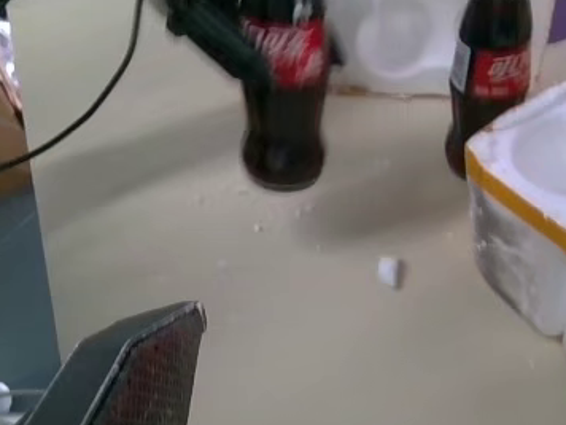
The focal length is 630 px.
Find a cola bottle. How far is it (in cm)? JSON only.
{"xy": [490, 75], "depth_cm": 40.1}
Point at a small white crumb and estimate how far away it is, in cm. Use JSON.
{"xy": [391, 268], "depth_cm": 42.9}
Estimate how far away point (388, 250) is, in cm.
44.0
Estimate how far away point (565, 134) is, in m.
0.361
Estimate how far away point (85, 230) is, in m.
0.483
